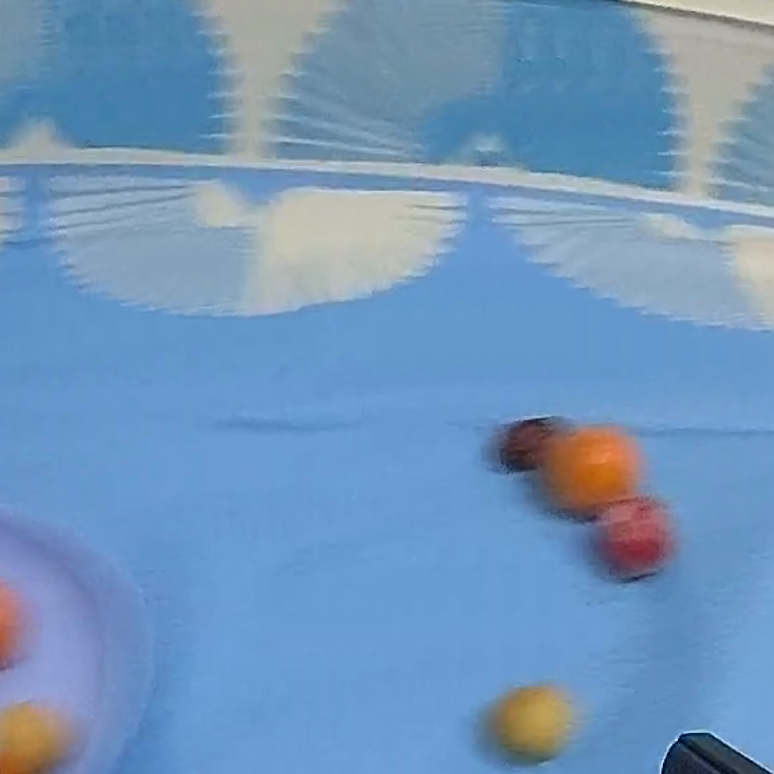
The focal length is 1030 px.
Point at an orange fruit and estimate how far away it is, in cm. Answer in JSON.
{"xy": [593, 470], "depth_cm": 40.9}
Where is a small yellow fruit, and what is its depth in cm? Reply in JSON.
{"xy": [531, 723], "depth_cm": 31.6}
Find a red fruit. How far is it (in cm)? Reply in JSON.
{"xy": [638, 524], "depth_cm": 37.9}
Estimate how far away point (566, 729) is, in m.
0.315
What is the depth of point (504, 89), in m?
0.630
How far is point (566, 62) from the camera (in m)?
0.620
